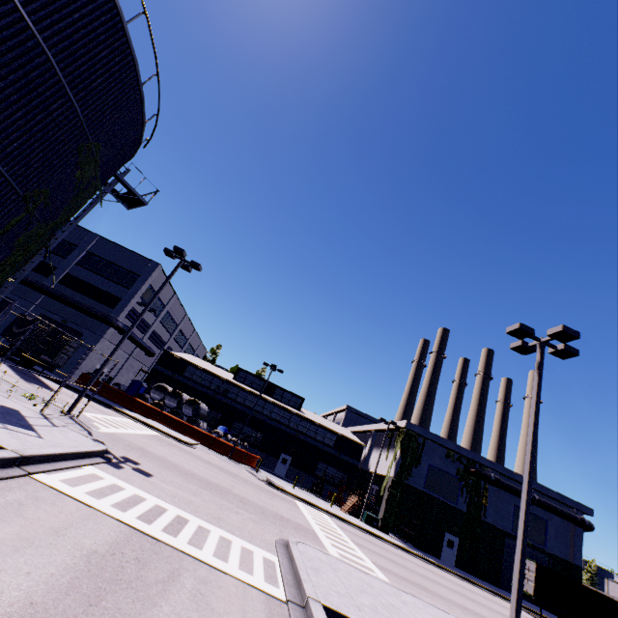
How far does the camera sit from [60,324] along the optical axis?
107 feet

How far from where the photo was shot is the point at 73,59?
931 cm

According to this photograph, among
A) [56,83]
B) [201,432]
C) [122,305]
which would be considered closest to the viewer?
[56,83]

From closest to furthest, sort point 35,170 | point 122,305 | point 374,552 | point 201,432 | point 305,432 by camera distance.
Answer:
point 35,170 → point 374,552 → point 201,432 → point 122,305 → point 305,432

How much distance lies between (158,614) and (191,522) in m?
4.83

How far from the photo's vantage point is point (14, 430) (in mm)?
8727

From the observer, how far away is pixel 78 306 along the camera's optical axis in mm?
31797

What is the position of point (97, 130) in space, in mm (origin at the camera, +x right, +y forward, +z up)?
(-7749, 11297, 6513)

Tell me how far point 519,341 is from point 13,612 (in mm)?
14843

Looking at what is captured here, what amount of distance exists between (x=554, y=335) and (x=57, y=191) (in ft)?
61.0

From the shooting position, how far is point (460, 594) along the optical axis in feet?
60.3

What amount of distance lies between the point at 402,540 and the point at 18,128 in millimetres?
40482

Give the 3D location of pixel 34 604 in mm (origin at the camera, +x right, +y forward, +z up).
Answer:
(-3369, 3789, -3629)

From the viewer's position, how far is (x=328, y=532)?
17.9 m

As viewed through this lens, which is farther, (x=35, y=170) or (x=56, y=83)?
(x=35, y=170)

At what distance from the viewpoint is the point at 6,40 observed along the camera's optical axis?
305 inches

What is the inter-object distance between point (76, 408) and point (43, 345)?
6427 millimetres

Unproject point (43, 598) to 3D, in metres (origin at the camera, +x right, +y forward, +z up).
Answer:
(-3.39, 3.96, -3.70)

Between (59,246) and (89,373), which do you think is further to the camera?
(59,246)

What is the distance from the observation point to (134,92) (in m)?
12.0

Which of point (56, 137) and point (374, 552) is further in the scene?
point (374, 552)

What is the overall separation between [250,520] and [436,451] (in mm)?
27890

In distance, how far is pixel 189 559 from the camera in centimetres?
680
